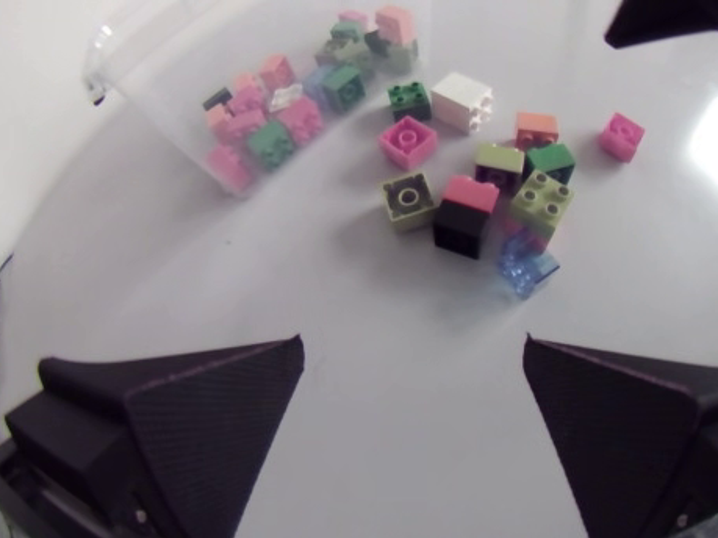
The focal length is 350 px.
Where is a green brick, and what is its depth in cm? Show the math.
Pixel: (540, 204)
Opposite edges: (519, 189), (560, 216)
Size in pixels = sqrt((560 - 519)**2 + (216 - 189)**2) = 49 px
True size ~ 2.9 cm
Depth = focal length * true size / size in pixels = 350 * 2.9 / 49 = 20.7 cm
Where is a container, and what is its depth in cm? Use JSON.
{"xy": [244, 72], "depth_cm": 19.0}
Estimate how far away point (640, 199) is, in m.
0.237
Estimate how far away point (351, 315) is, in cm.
22.8
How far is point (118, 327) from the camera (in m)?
0.245
